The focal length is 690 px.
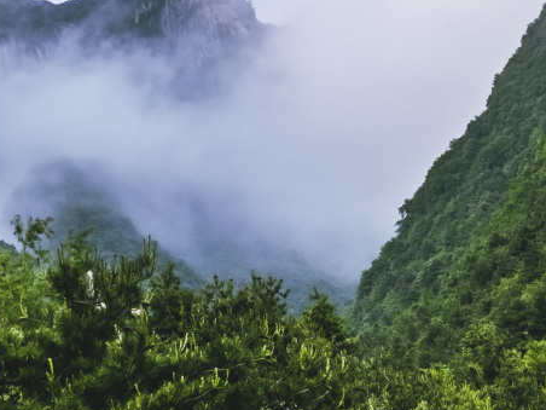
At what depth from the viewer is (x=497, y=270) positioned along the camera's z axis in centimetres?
8097

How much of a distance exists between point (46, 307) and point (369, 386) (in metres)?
28.9

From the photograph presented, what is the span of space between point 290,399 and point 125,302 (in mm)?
3382

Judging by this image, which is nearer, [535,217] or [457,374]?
[457,374]

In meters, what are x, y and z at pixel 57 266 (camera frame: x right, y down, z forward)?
(-3.29, 0.89, 10.48)

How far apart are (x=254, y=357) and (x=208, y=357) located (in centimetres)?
72

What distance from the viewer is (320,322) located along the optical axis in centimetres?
4335

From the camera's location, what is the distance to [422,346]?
78.0m

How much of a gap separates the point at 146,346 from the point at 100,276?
4.28ft

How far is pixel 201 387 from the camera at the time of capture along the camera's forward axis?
33.1 feet

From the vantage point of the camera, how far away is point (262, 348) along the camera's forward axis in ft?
36.7

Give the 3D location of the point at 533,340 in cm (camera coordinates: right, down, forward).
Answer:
(1917, 964, 5473)

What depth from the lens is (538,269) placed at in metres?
70.3

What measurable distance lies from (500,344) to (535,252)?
21.0 meters

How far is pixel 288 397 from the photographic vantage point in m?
12.0

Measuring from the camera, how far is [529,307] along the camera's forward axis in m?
60.8

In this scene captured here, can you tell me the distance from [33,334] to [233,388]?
303 centimetres

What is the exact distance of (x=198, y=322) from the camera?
13161mm

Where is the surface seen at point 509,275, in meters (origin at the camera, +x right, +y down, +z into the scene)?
(24.95, 6.95, 77.26)
